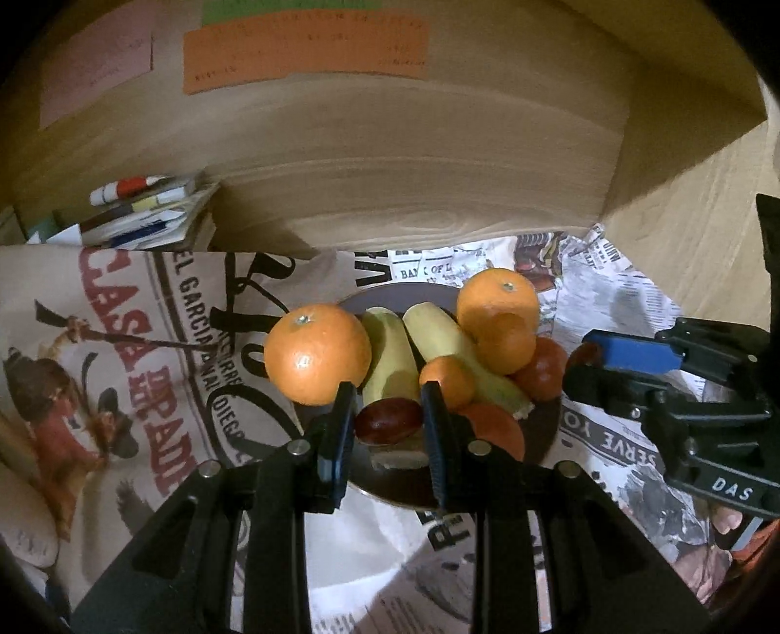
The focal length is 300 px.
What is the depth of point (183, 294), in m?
0.149
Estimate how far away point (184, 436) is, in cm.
15.8
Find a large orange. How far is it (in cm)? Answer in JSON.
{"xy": [318, 346], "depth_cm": 15.0}
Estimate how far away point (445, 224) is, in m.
0.309
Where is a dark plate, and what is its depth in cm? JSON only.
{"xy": [404, 487], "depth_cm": 14.0}
